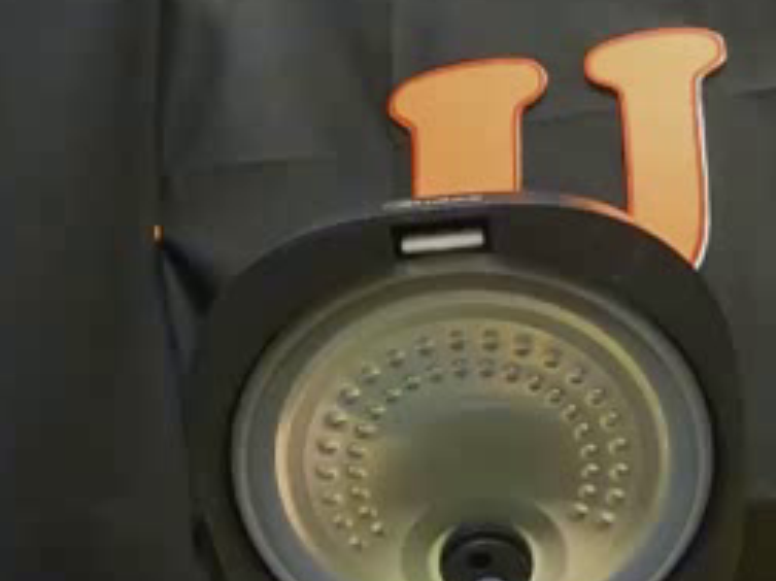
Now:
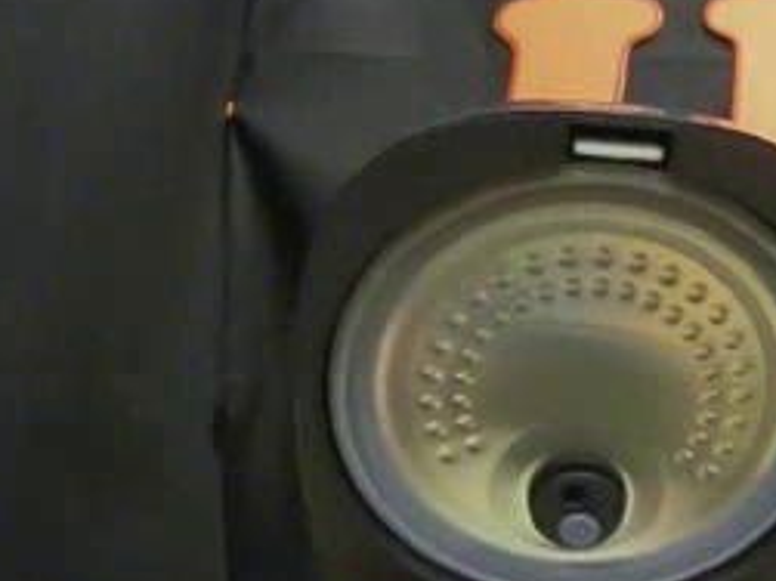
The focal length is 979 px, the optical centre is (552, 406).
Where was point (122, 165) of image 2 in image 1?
[63, 294]
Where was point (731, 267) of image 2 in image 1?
[579, 329]
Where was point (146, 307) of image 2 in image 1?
[112, 426]
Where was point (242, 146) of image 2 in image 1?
[174, 267]
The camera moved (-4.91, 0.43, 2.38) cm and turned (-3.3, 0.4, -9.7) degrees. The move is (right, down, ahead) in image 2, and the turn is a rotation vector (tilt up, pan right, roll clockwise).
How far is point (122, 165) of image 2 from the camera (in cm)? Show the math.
Same point in image 1: (63, 294)
Lens distortion: too large to triangulate
Depth ≈ 81.3 cm
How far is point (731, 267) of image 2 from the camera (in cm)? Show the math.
Same point in image 1: (579, 329)
Lens distortion: too large to triangulate
Depth ≈ 33.0 cm
